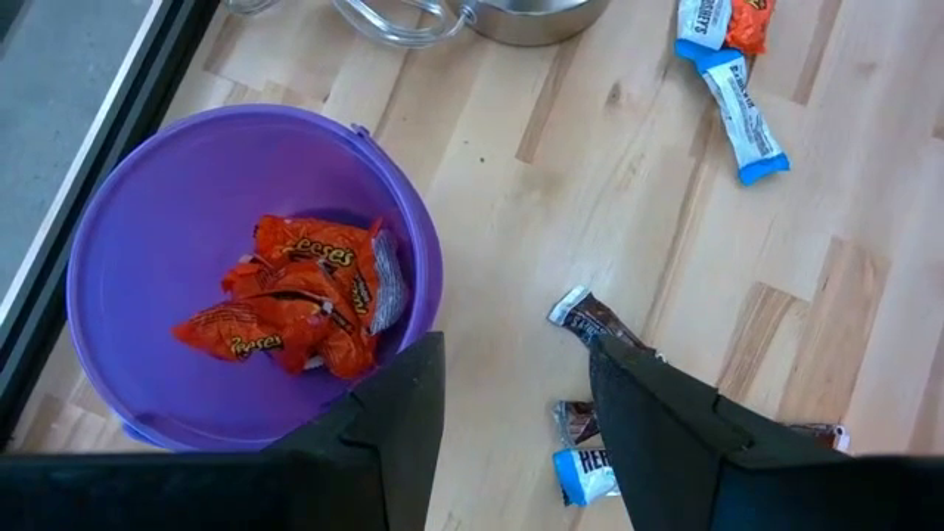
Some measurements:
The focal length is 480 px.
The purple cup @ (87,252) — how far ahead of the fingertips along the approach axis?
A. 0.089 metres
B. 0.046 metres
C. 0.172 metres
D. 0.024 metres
A
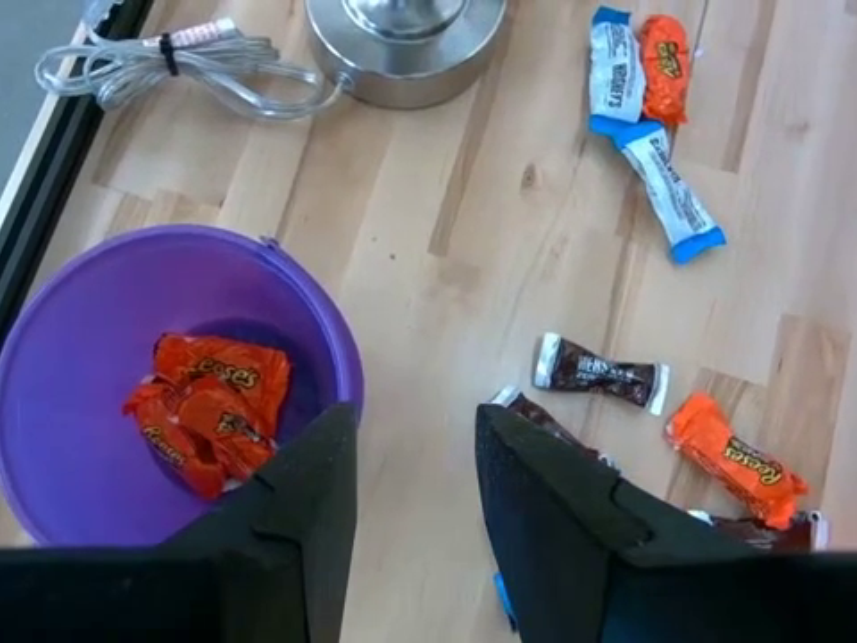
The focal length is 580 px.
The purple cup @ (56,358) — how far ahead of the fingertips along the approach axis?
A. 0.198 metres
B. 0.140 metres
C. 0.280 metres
B
